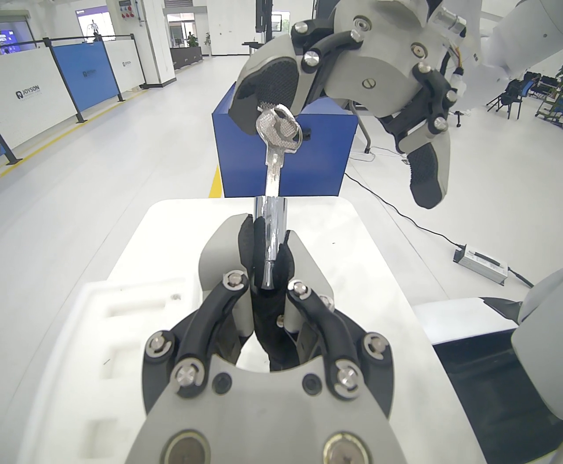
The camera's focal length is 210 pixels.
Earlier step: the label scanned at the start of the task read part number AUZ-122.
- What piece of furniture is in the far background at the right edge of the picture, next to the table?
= Chair
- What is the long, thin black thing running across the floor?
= A power cable
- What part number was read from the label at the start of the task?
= The part number read from the label was AUZ-122.
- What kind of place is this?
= It is a large, bright indoor space with a pale, shiny floor.
- For my depth test, please say which of the spot at pixel column 101, row 334 and the spot at pixel column 480, row 226 is the farther object.
= spot at pixel column 480, row 226
- I need to know if the spot @ column 270, row 233 is closer than 0.8 feet to the camera. Reply YES or NO.
= YES
- depth of the spot @ column 273, row 150
[feet] Number only.
= 0.4
